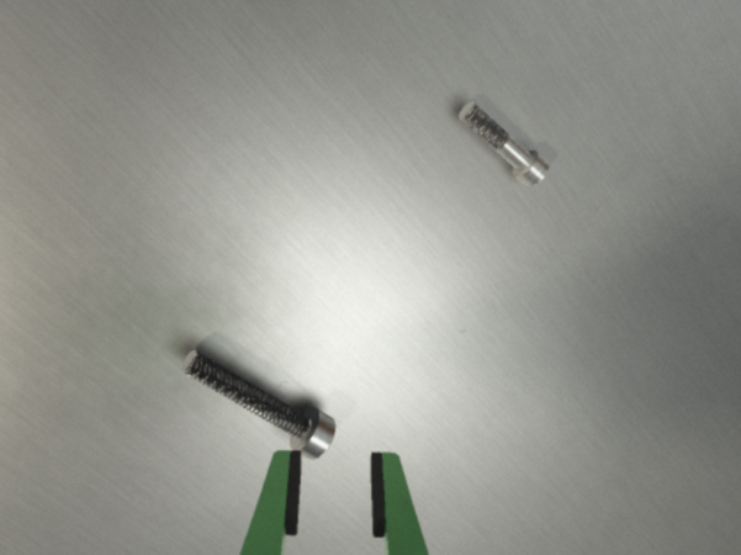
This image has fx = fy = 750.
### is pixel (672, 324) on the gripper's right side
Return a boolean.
True

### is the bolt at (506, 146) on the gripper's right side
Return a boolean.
True

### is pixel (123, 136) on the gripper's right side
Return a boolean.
False

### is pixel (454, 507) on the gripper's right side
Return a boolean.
True

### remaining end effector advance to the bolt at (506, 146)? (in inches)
2.3 in

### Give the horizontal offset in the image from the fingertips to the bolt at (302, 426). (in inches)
Left: 0.3 in

